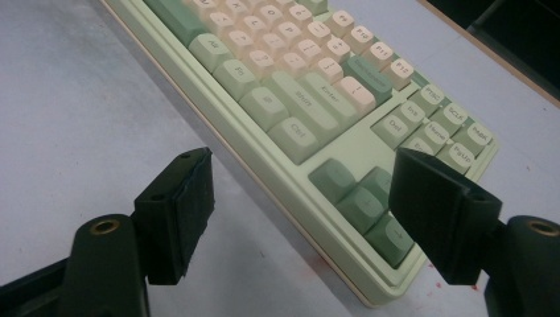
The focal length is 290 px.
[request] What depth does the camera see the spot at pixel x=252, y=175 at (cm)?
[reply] 15.2
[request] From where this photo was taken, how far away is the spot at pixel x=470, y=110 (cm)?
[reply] 27.7
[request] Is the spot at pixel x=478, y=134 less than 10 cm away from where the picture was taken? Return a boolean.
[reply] false
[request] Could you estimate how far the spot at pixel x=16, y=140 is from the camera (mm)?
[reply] 127
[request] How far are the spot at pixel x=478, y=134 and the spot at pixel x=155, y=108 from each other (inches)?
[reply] 7.8
